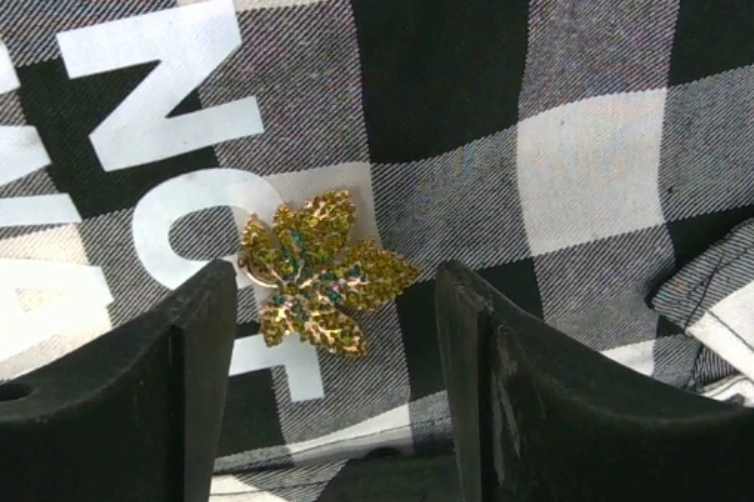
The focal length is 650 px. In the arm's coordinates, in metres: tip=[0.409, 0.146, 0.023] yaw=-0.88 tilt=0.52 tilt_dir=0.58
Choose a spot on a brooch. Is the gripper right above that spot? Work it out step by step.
Brooch: pixel (332, 277)
Going straight down, the gripper lands at: (335, 271)
Gap right in the image ≈ -0.001 m
Gap up in the image ≈ -0.002 m
Image right, in the arm's axes = (cos(yaw), sin(yaw)) = (cos(-0.88), sin(-0.88)) = (0.637, -0.771)
Image up, in the arm's axes = (-sin(yaw), cos(yaw)) = (0.771, 0.637)
Move = gap right · image right + gap up · image up = -0.001 · (0.637, -0.771) + (-0.002) · (0.771, 0.637) = (-0.002, -0.001) m
New position = tip + move = (0.409, 0.146) + (-0.002, -0.001) = (0.407, 0.145) m
Length of the move = √((-0.002)² + (-0.001)²) = 0.002 m
Lined up (within 0.02 m)? 0.002 < 0.02, so yes
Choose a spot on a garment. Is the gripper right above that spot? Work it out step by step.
Garment: pixel (65, 48)
Going straight down, the gripper lands at: (335, 271)
Gap right in the image ≈ -0.055 m
Gap up in the image ≈ 0.052 m
Image right, in the arm's axes = (cos(yaw), sin(yaw)) = (cos(-0.88), sin(-0.88)) = (0.637, -0.771)
Image up, in the arm's axes = (-sin(yaw), cos(yaw)) = (0.771, 0.637)
Move = gap right · image right + gap up · image up = -0.055 · (0.637, -0.771) + 0.052 · (0.771, 0.637) = (0.005, 0.076) m
New position = tip + move = (0.409, 0.146) + (0.005, 0.076) = (0.414, 0.222) m
Length of the move = √(0.005² + 0.076²) = 0.076 m
Lined up (within 0.02 m)? 0.076 ≥ 0.02, so no
